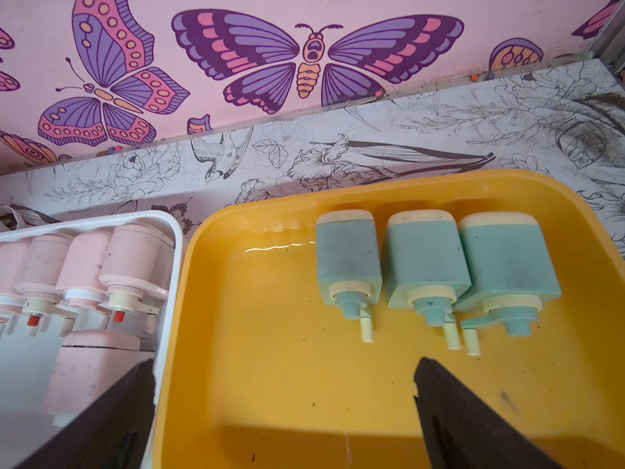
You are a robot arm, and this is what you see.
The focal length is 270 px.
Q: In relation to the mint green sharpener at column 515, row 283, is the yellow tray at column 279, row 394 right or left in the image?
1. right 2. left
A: 2. left
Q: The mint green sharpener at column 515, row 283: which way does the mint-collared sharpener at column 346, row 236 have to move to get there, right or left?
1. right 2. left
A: 1. right
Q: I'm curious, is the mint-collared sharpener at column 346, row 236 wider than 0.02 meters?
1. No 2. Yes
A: 2. Yes
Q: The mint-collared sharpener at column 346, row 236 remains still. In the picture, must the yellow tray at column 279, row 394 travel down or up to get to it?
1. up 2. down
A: 1. up
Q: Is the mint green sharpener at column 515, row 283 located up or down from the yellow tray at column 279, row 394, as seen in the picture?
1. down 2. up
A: 2. up
